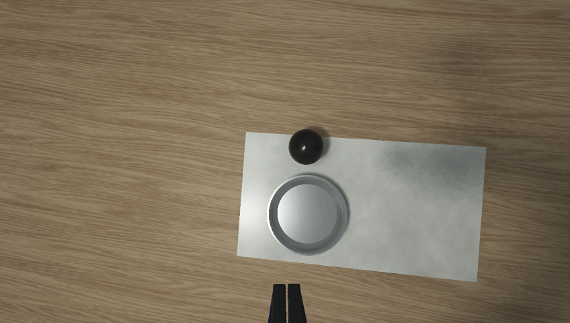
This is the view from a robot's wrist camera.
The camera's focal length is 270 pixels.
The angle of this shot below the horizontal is 84°.
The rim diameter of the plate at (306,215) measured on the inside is 125 millimetres.
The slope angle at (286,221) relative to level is 0°.
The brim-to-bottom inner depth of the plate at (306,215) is 13 millimetres.
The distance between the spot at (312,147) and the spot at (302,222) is 134 millimetres.
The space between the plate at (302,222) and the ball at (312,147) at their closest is 18 millimetres.
